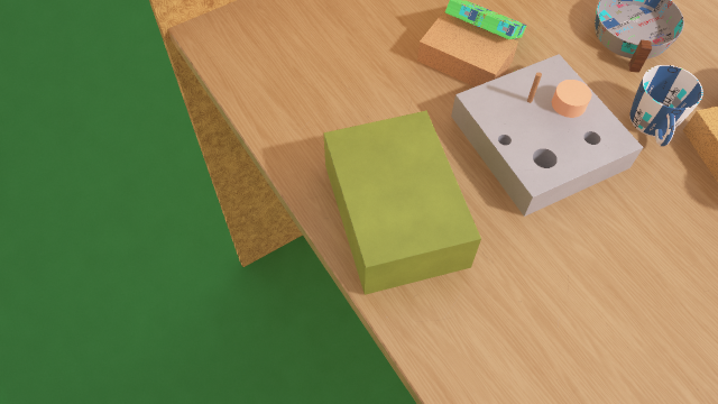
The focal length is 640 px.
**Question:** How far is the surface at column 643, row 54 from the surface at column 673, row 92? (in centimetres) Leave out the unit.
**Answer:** 7.9

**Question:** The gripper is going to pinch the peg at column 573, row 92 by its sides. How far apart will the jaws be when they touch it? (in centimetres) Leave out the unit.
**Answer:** 5.0

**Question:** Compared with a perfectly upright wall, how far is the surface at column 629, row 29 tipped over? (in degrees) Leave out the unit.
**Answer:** 90

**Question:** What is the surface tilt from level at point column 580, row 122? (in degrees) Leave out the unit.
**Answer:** 1

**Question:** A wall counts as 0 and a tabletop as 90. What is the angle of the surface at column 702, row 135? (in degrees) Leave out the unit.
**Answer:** 0

